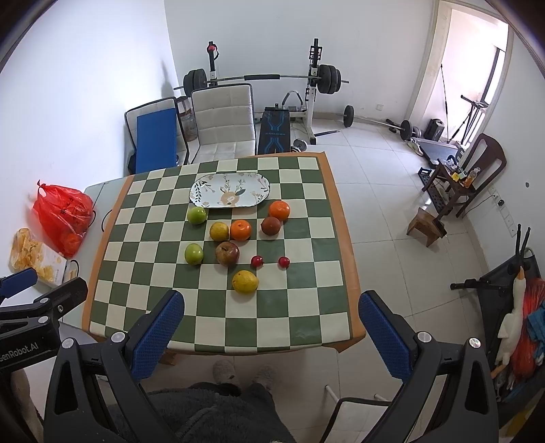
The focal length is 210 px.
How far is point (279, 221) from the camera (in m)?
0.650
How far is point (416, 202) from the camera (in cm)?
166.2
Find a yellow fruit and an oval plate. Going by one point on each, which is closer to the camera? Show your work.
Yellow fruit: at (245, 282), depth ≈ 50.0 cm
Oval plate: at (239, 189), depth ≈ 71.6 cm
Compare the depths: 50.0 < 71.6
Closer to the camera: yellow fruit
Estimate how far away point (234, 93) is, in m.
1.112
